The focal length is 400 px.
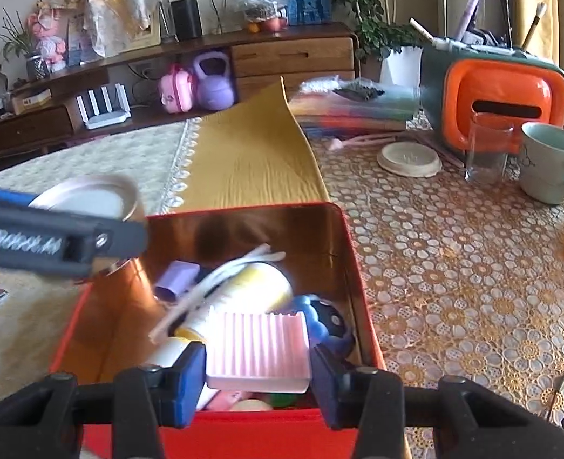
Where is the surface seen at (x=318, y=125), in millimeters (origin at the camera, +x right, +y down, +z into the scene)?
(53, -151, 569)

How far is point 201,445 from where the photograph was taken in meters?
0.182

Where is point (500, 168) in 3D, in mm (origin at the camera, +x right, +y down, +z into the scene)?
(264, -77, 432)

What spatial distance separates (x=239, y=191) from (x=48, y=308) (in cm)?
24.9

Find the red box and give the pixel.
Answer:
[338, 268]

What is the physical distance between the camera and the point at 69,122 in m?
1.745

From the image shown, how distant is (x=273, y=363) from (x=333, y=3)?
75.76 inches

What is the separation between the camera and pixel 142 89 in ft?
6.385

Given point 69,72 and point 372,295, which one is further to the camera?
point 69,72

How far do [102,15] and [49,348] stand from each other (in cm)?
189.4

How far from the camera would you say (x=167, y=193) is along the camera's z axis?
0.478 m

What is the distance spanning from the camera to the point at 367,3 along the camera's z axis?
5.067 feet

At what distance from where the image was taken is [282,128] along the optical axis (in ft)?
1.848

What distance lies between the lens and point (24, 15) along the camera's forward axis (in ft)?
5.480

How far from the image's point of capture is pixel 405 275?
1.087 feet

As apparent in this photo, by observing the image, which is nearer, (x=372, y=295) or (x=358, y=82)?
(x=372, y=295)

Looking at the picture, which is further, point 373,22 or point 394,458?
point 373,22

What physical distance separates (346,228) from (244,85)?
1514mm
